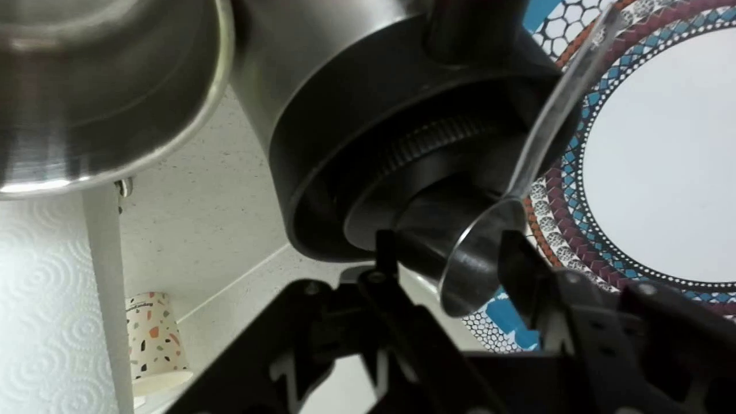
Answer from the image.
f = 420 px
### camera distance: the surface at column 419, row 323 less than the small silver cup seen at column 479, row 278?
Yes

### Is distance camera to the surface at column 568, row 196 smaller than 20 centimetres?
No

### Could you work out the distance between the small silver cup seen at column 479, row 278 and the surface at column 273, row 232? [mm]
Approximately 404 millimetres

